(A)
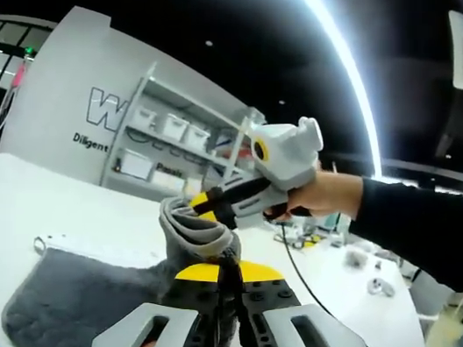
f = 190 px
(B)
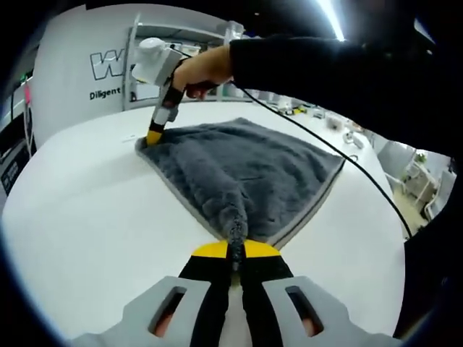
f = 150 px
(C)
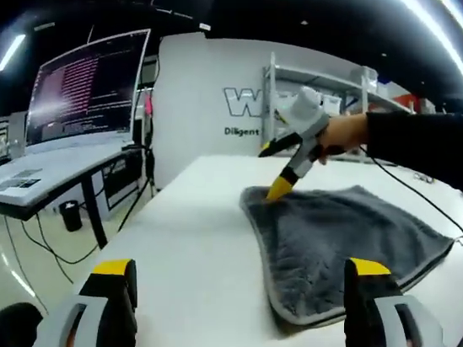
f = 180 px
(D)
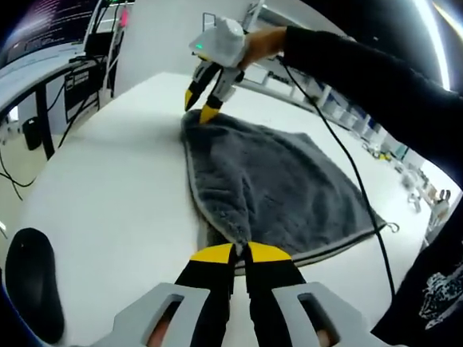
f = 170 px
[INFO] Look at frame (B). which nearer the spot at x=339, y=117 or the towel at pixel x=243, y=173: the towel at pixel x=243, y=173
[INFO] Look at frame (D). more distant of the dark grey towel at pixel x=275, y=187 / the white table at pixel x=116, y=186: the dark grey towel
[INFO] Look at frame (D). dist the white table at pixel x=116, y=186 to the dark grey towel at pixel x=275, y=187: 19 cm
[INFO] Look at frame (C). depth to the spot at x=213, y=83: 254 cm
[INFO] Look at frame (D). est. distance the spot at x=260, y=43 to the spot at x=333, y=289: 35 cm
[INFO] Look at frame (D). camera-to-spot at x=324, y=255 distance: 15 cm
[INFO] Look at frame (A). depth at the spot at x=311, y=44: 180 cm
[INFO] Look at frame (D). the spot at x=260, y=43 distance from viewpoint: 21 cm
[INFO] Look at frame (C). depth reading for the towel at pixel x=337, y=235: 23 cm
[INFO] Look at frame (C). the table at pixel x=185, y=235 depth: 25 cm
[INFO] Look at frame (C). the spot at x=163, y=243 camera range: 22 cm
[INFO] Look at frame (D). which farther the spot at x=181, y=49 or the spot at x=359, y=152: the spot at x=181, y=49
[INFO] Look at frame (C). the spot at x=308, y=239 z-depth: 22 cm
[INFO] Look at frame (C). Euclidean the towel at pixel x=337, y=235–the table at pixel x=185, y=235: 23 cm
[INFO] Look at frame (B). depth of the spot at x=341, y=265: 11 cm
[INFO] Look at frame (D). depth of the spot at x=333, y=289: 12 cm
